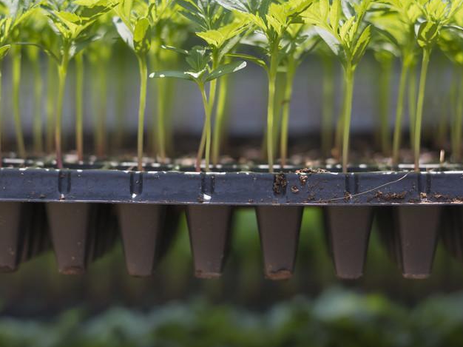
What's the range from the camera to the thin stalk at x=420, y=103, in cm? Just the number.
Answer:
34.4
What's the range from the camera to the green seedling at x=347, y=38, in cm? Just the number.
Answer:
32.9
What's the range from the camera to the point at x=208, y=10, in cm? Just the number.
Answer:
33.2
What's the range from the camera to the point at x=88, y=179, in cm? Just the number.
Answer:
32.8
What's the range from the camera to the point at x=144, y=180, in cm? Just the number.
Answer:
32.6
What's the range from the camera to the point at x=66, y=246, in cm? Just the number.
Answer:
35.0
